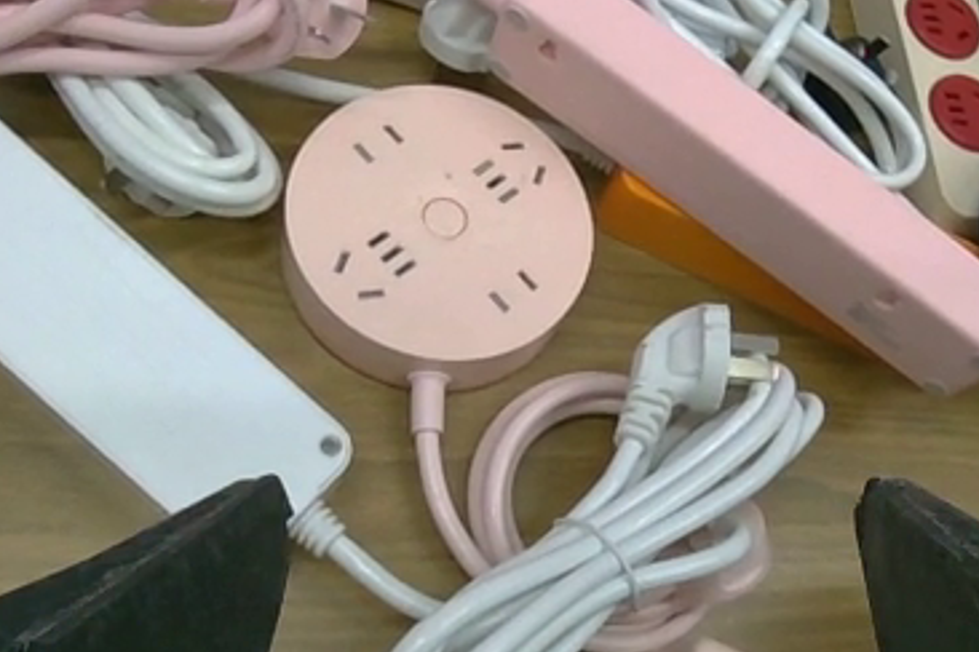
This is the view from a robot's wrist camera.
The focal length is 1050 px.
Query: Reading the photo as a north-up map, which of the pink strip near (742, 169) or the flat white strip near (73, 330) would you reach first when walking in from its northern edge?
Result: the pink strip
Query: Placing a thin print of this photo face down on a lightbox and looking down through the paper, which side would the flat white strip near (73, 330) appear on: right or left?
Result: right
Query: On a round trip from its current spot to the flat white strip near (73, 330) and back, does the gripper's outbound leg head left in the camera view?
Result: yes
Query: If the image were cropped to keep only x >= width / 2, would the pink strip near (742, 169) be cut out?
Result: no
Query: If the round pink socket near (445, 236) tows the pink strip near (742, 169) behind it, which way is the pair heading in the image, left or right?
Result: left
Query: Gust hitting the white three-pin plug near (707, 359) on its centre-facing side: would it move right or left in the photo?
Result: right
